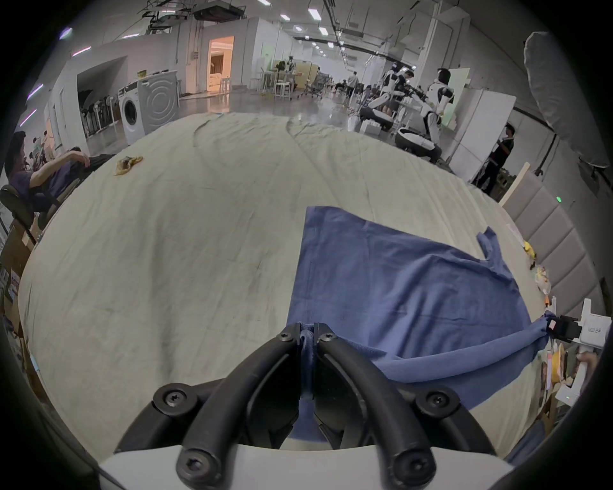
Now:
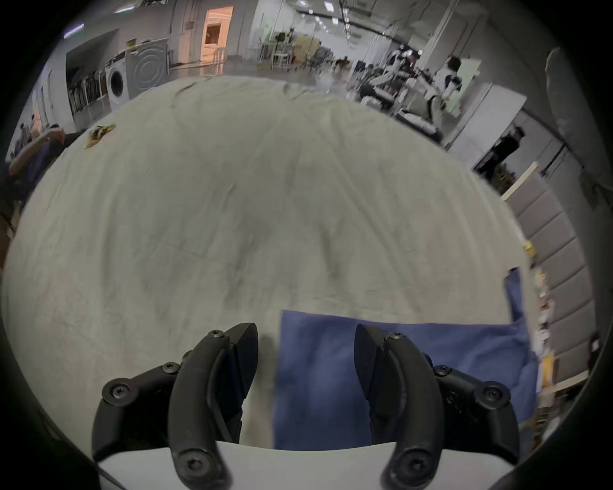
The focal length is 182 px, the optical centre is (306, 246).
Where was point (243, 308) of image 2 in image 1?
[261, 292]
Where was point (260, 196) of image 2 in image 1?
[272, 220]
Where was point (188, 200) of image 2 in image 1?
[221, 223]
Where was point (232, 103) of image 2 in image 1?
[245, 142]
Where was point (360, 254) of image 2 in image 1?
[345, 258]
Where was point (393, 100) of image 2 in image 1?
[392, 120]
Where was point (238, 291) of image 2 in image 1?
[258, 282]
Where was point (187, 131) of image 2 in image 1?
[211, 168]
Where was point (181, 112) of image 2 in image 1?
[202, 150]
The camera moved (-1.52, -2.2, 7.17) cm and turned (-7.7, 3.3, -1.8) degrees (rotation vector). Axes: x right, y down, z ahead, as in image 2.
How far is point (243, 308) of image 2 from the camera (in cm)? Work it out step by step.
Match in image 1: (261, 292)
Lens distortion: small
Corrected for the turn = (261, 292) rotated by (7.7, -3.3, 1.8) degrees = (250, 266)
Shift in y = 266 - 308 = -42 px
Pixels from centre = 266 - 246 = 20 px
Depth = (focal length * move down - pixels from centre * move ahead) / shift = (182 * (-2.2) - 20 * 7.17) / (-42) = (-400.4 - 143.4) / (-42) = -543.8 / (-42) = 12.9 cm
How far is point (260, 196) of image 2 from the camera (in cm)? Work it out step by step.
Match in image 1: (272, 220)
Lens distortion: small
Corrected for the turn = (272, 220) rotated by (7.7, -3.3, 1.8) degrees = (261, 193)
Shift in y = 193 - 196 = -3 px, too small to triangulate
Depth by eye: about 18.2 cm
